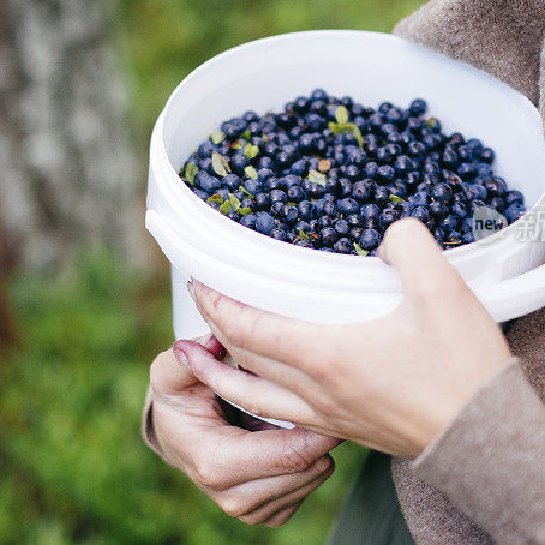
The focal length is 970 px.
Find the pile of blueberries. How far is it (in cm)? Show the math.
Pixel: (346, 173)
Opposite edges: (185, 163), (521, 195)
Apparent size = sqrt((521 - 185)**2 + (195 - 163)**2) = 338 px
Actual size ~ 17.4 cm
Distance from the camera = focal length * actual size / apparent size = 970 * 17.4 / 338 = 49.9 cm
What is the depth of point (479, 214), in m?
0.483
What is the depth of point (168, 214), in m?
0.452
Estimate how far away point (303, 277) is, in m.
0.408
